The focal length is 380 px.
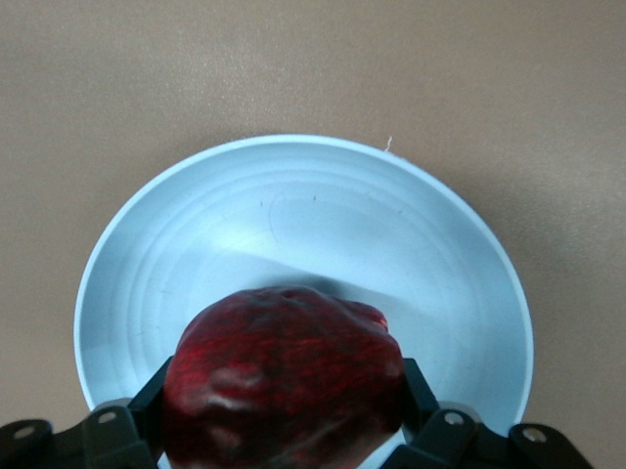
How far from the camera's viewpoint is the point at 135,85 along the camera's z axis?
16.8cm

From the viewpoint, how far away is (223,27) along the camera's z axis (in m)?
0.160

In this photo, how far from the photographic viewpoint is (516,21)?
0.153 metres

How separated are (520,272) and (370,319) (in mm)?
83

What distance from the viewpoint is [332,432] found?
4.38 inches

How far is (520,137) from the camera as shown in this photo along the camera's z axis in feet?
0.534

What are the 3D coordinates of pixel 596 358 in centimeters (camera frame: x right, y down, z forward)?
(13.7, 5.8, 18.4)

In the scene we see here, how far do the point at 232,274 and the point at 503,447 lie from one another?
0.125 m

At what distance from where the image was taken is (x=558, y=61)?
155 millimetres

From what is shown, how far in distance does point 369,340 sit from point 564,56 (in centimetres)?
14.1

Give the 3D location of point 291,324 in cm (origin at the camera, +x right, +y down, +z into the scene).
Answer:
(-0.8, 2.8, 12.4)

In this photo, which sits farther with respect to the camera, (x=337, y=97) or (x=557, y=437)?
(x=337, y=97)

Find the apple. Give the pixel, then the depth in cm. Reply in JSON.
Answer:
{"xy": [284, 386], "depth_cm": 11.0}

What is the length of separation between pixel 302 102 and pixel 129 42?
8.0 centimetres

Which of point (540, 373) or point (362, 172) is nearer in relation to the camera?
point (362, 172)

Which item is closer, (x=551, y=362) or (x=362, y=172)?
(x=362, y=172)

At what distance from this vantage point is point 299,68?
6.37 inches

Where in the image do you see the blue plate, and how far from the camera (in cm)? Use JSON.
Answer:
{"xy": [293, 225], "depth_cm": 17.1}

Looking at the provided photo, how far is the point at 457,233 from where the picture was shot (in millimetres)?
155
